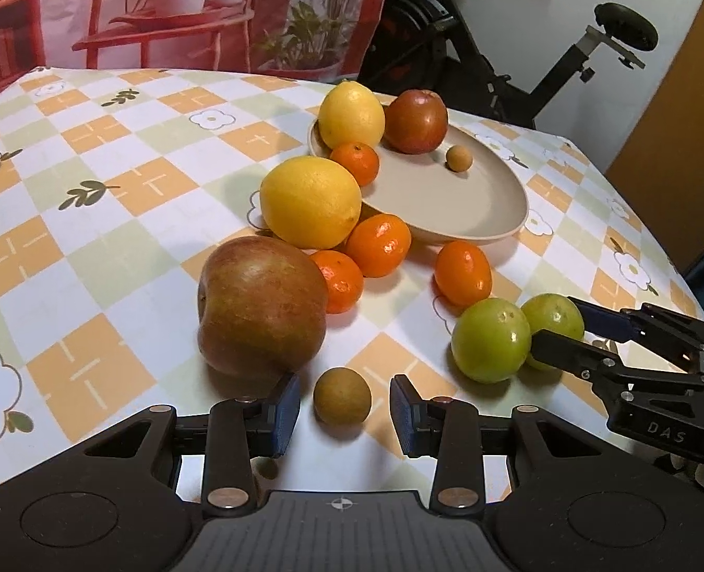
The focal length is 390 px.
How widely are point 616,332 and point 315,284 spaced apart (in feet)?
0.65

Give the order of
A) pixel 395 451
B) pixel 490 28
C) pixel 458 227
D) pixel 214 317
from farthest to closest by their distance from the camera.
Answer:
pixel 490 28 > pixel 458 227 > pixel 395 451 > pixel 214 317

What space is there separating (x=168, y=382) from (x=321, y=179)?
0.444 ft

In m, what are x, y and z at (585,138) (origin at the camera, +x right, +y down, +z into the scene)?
(0.872, -0.552, 1.198)

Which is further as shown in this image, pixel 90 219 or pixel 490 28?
pixel 490 28

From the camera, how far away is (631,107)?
1016 millimetres

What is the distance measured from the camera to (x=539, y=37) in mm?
1090

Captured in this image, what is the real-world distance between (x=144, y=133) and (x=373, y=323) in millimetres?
259

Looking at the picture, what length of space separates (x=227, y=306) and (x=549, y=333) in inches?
6.62

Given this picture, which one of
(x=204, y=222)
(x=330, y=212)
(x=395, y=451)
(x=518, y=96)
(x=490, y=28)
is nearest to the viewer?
(x=395, y=451)

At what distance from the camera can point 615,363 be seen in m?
0.16

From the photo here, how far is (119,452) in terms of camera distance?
0.252 feet

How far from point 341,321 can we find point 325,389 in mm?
57

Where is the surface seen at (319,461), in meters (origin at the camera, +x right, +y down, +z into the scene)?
(-0.015, 0.080, 0.167)

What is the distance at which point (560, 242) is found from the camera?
0.34 m

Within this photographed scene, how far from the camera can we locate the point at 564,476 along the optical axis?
0.198 feet

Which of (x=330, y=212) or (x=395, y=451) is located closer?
(x=395, y=451)

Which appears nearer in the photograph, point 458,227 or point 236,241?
point 236,241

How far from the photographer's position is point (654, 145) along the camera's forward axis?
24.66 inches

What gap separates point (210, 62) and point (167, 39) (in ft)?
0.49

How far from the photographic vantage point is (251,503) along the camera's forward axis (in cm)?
6.0

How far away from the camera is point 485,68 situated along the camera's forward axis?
94.8 centimetres

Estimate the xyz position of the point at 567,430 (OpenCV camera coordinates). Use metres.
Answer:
(0.053, 0.035, 0.081)
